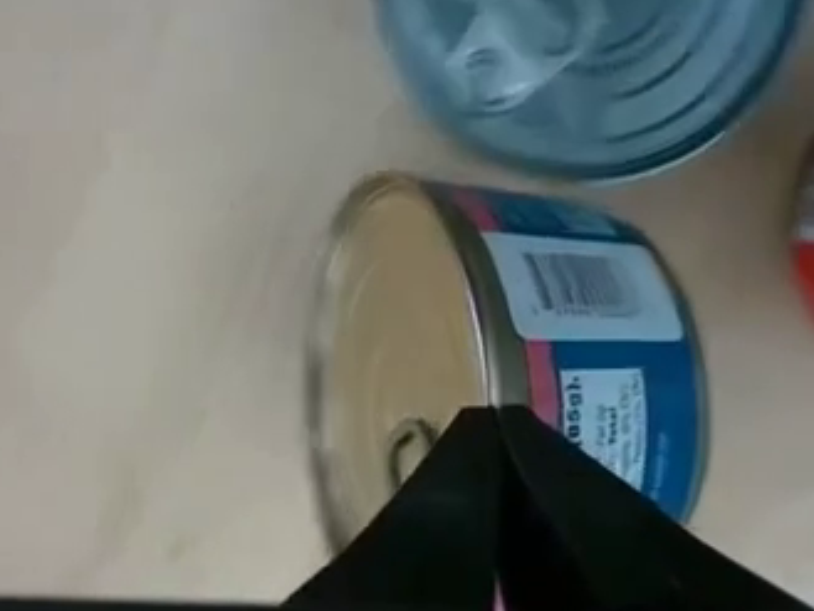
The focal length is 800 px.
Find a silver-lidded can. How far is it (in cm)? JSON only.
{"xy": [590, 43], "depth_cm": 15.9}
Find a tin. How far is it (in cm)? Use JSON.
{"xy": [501, 300], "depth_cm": 11.6}
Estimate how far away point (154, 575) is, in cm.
21.7
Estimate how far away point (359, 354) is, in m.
0.149
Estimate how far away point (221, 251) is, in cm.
19.9
